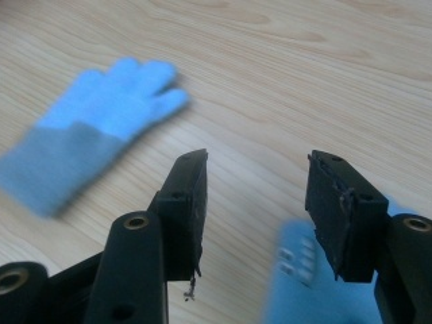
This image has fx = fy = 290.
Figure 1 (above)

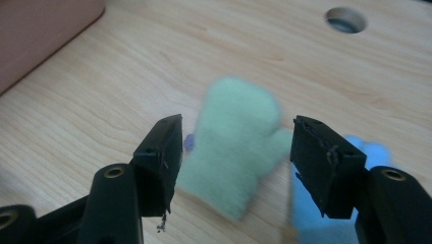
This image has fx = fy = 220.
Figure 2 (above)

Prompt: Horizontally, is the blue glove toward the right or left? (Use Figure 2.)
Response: Right.

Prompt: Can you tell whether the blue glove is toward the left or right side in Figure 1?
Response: Left.

